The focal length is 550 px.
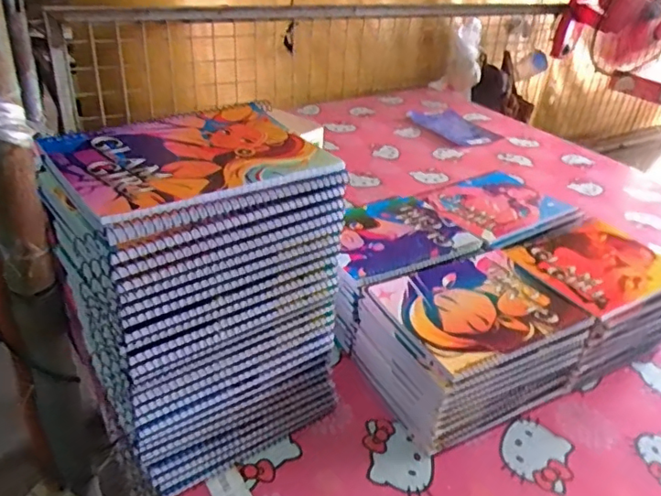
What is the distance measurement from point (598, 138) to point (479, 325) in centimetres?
243.7

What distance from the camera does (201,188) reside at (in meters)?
0.391

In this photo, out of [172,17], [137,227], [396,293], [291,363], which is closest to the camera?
[137,227]

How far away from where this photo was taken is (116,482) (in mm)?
1236

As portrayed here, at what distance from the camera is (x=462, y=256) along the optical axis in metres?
0.689

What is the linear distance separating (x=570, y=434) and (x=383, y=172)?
699 mm

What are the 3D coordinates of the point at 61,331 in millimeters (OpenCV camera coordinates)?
(-387, 121, 796)

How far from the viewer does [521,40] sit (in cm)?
188.7

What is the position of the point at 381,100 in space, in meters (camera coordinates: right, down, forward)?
(0.142, -0.414, 1.546)

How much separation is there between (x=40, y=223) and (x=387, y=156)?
74.5 cm

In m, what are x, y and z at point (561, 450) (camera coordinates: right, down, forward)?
(0.246, 0.216, 0.588)

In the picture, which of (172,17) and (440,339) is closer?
(440,339)

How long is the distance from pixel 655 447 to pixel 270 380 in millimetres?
426

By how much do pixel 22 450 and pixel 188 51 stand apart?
3.654 ft

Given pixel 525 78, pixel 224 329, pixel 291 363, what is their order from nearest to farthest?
pixel 224 329 → pixel 291 363 → pixel 525 78

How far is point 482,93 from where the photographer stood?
1.778 m

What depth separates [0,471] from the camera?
1.463 metres

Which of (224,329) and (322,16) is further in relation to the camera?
(322,16)

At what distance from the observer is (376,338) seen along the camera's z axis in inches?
23.99

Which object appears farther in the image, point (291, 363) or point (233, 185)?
point (291, 363)

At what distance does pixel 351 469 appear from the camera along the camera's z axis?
1.802ft

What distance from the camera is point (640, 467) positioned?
0.580 m

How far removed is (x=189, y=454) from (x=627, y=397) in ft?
1.679
